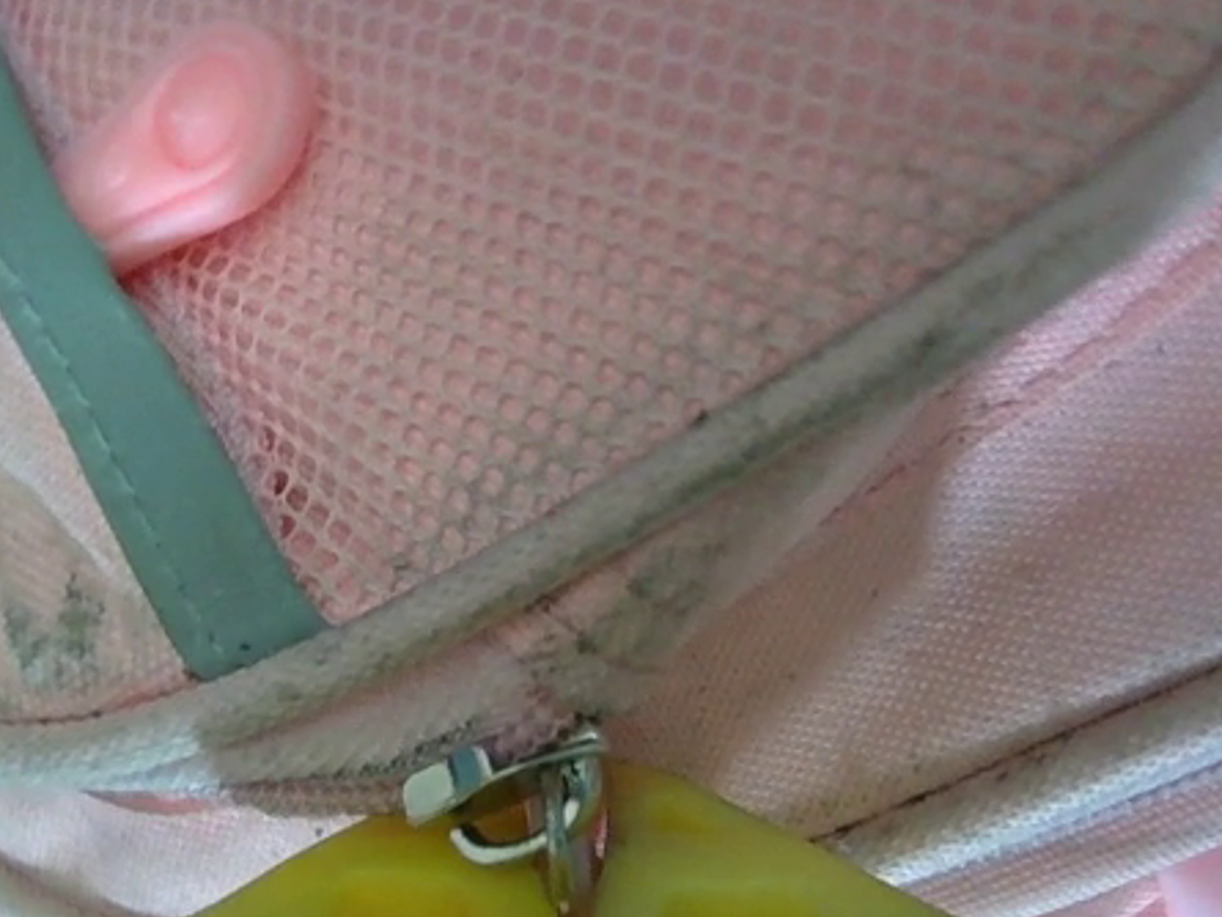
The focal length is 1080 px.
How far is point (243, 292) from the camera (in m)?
0.08
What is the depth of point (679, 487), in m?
0.07
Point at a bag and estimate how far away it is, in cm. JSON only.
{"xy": [825, 325], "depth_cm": 7.3}
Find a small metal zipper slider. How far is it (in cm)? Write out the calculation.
Pixel: (556, 783)
Edge pixels: (406, 815), (601, 823)
Size in the image = √((601 - 406)² + (823 - 815)²) = 195 px
Actual size ≈ 1.4 cm
Depth = focal length · actual size / size in the image = 1080 · 1.4 / 195 = 7.8 cm
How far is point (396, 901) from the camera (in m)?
0.07
